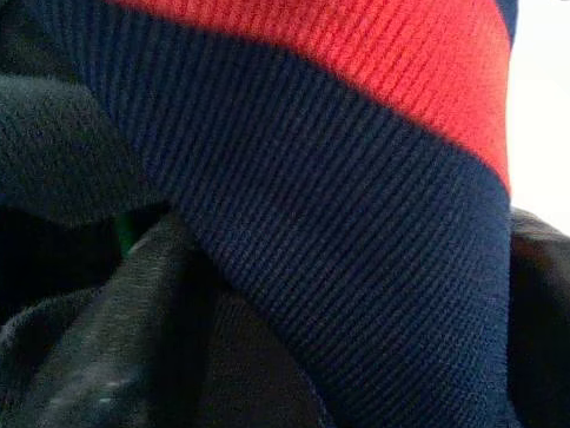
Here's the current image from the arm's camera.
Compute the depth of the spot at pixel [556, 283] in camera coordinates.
approx. 6.4 centimetres
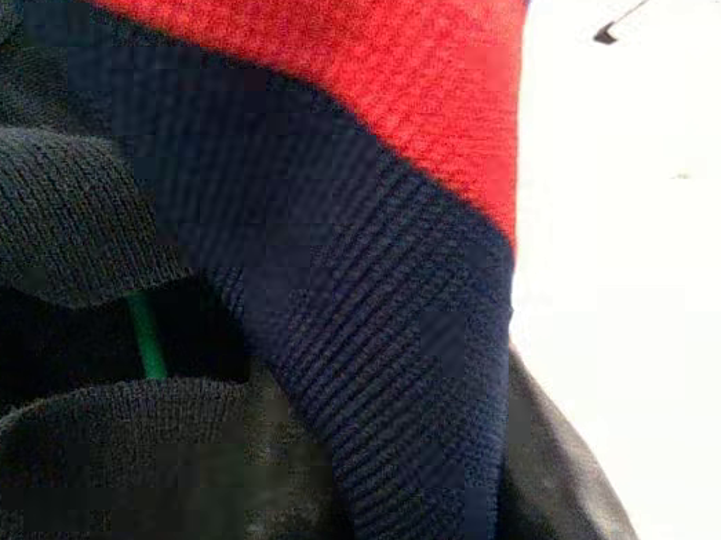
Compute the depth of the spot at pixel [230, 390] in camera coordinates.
approx. 7.2 centimetres
